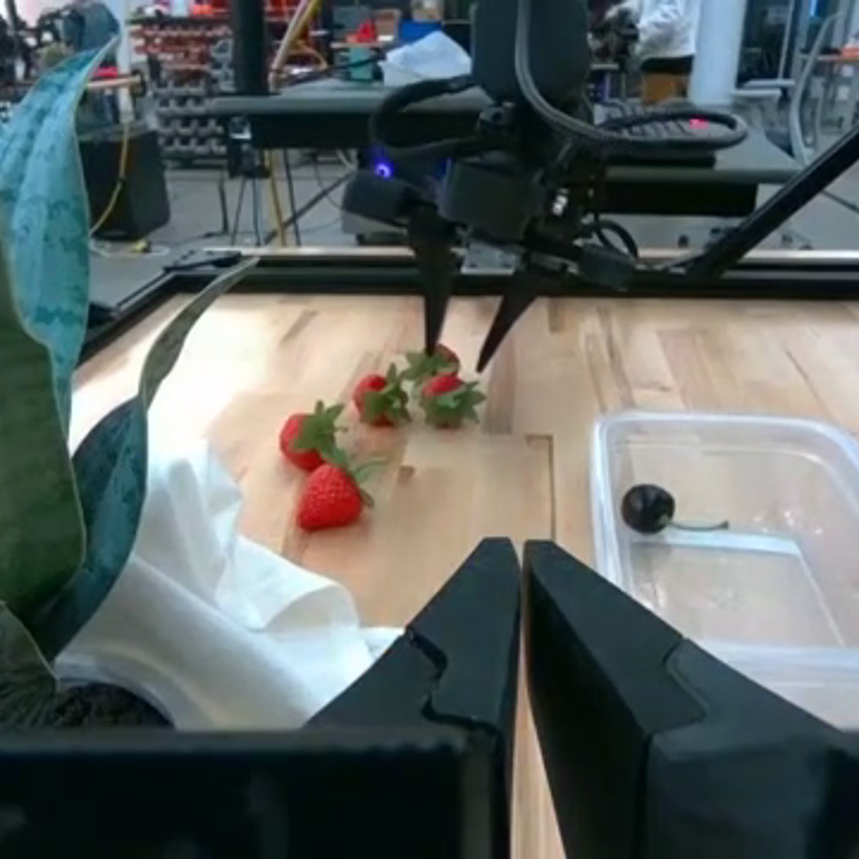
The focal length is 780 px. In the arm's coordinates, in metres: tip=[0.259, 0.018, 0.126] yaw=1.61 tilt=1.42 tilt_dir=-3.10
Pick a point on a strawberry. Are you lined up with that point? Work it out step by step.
Strawberry: pixel (449, 394)
Spot straight below the gripper: below the picture
Offset right in the picture ≈ -0.013 m
Offset up in the picture ≈ 0.373 m
Picture right, in the arm's axes = (cos(yaw), sin(yaw)) = (cos(1.61), sin(1.61)) = (-0.039, 0.999)
Picture up, in the arm's axes = (-sin(yaw), cos(yaw)) = (-0.999, -0.039)
Move = offset right × picture right + offset up × picture up = -0.013 × (-0.039, 0.999) + 0.373 × (-0.999, -0.039) = (-0.372, -0.028) m
New position = tip + move = (0.259, 0.018) + (-0.372, -0.028) = (-0.113, -0.010) m
Length of the move = √((-0.372)² + (-0.028)²) = 0.373 m
Lined up (within 0.02 m)? 0.373 ≥ 0.02, so no
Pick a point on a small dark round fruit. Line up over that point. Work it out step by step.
Small dark round fruit: pixel (645, 502)
Spot straight below the gripper: below the picture
Offset right in the picture ≈ 0.087 m
Offset up in the picture ≈ 0.246 m
Picture right, in the arm's axes = (cos(yaw), sin(yaw)) = (cos(1.61), sin(1.61)) = (-0.039, 0.999)
Picture up, in the arm's axes = (-sin(yaw), cos(yaw)) = (-0.999, -0.039)
Move = offset right × picture right + offset up × picture up = 0.087 × (-0.039, 0.999) + 0.246 × (-0.999, -0.039) = (-0.249, 0.077) m
New position = tip + move = (0.259, 0.018) + (-0.249, 0.077) = (0.010, 0.095) m
Length of the move = √((-0.249)² + 0.077²) = 0.261 m
Lined up before moving (within 0.02 m)? 0.261 ≥ 0.02, so no
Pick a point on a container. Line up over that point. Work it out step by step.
Container: pixel (814, 595)
Spot straight below the gripper: below the picture
Offset right in the picture ≈ 0.157 m
Offset up in the picture ≈ 0.192 m
Picture right, in the arm's axes = (cos(yaw), sin(yaw)) = (cos(1.61), sin(1.61)) = (-0.039, 0.999)
Picture up, in the arm's axes = (-sin(yaw), cos(yaw)) = (-0.999, -0.039)
Move = offset right × picture right + offset up × picture up = 0.157 × (-0.039, 0.999) + 0.192 × (-0.999, -0.039) = (-0.198, 0.149) m
New position = tip + move = (0.259, 0.018) + (-0.198, 0.149) = (0.061, 0.167) m
Length of the move = √((-0.198)² + 0.149²) = 0.248 m
Lined up before moving (within 0.02 m)? 0.248 ≥ 0.02, so no
